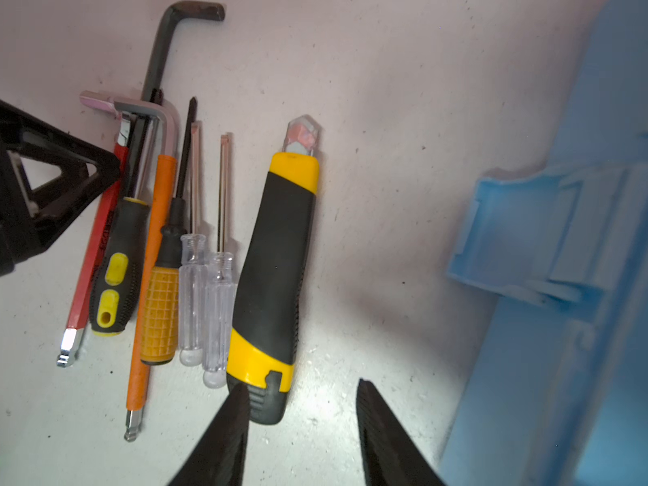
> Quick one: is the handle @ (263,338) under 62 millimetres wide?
Yes.
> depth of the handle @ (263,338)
148 millimetres.
